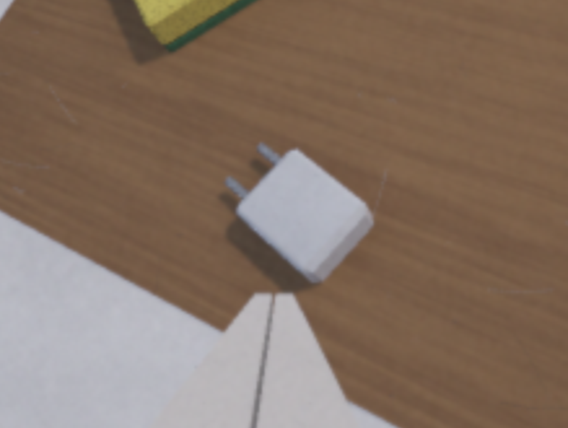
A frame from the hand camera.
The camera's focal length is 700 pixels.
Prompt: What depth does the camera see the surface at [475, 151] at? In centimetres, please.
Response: Estimated at 26.6 centimetres.

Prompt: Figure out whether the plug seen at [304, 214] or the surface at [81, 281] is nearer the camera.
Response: It looks like the plug seen at [304, 214] is nearer.

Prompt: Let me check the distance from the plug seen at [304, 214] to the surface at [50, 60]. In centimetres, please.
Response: Around 18.1 centimetres.

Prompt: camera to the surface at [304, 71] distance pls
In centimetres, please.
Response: 30.7 centimetres or so.

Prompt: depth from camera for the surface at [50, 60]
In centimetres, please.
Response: 36.3 centimetres, roughly.

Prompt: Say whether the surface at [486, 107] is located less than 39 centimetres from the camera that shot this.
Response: yes

